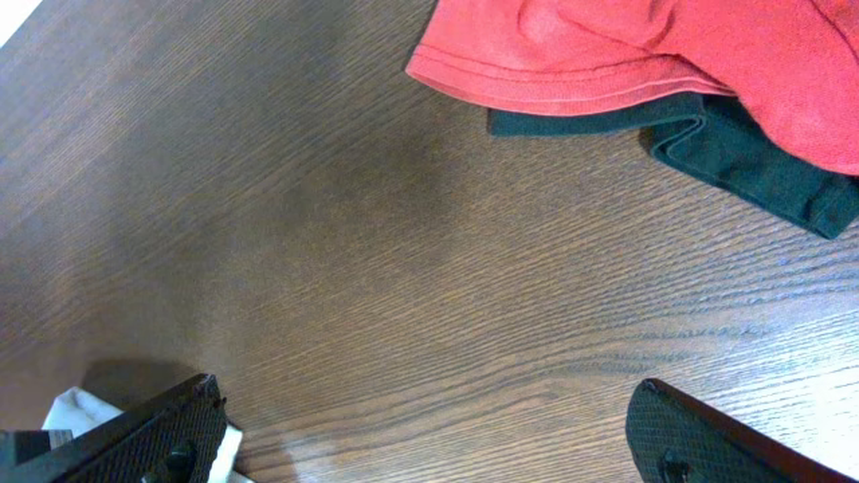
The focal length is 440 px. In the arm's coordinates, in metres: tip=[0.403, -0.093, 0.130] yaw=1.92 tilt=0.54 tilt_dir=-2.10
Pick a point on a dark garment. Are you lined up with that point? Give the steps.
Dark garment: pixel (752, 160)
Going straight down, the gripper lands at: (522, 304)
Offset right in the image ≈ 0.095 m
Offset up in the image ≈ 0.068 m
Image right, in the arm's axes = (cos(yaw), sin(yaw)) = (cos(1.92), sin(1.92)) = (-0.342, 0.940)
Image up, in the arm's axes = (-sin(yaw), cos(yaw)) = (-0.940, -0.342)
Move = offset right × image right + offset up × image up = 0.095 × (-0.342, 0.940) + 0.068 × (-0.940, -0.342) = (-0.096, 0.066) m
Target = tip + move = (0.403, -0.093) + (-0.096, 0.066) = (0.307, -0.027) m
Length of the move = √((-0.096)² + 0.066²) = 0.116 m
Lined up (within 0.02 m)? 0.116 ≥ 0.02, so no
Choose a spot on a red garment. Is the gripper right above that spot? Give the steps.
Red garment: pixel (631, 39)
Going straight down, the gripper lands at: (522, 304)
Offset right in the image ≈ 0.048 m
Offset up in the image ≈ 0.121 m
Image right, in the arm's axes = (cos(yaw), sin(yaw)) = (cos(1.92), sin(1.92)) = (-0.342, 0.940)
Image up, in the arm's axes = (-sin(yaw), cos(yaw)) = (-0.940, -0.342)
Move = offset right × image right + offset up × image up = 0.048 × (-0.342, 0.940) + 0.121 × (-0.940, -0.342) = (-0.130, 0.004) m
Target = tip + move = (0.403, -0.093) + (-0.130, 0.004) = (0.273, -0.089) m
Length of the move = √((-0.130)² + 0.004²) = 0.130 m
Lined up (within 0.02 m)? 0.130 ≥ 0.02, so no
